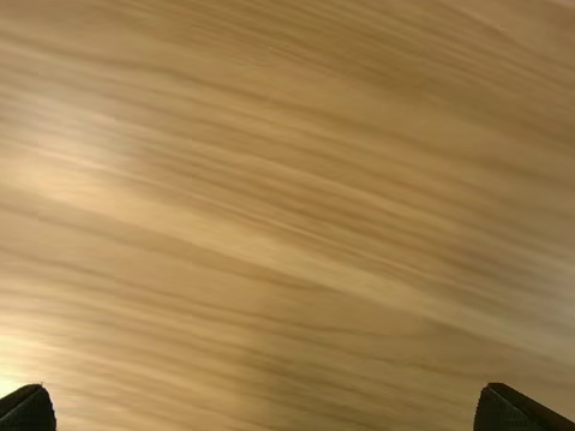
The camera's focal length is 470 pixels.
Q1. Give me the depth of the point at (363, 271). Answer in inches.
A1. 7.8 in

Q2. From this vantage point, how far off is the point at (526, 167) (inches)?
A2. 8.8 in

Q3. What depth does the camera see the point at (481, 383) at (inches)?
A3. 7.7 in

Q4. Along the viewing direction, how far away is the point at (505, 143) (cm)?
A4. 22.4 cm

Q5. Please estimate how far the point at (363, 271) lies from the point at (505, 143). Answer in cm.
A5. 9.4 cm

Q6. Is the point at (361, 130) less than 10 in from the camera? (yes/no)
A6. Yes

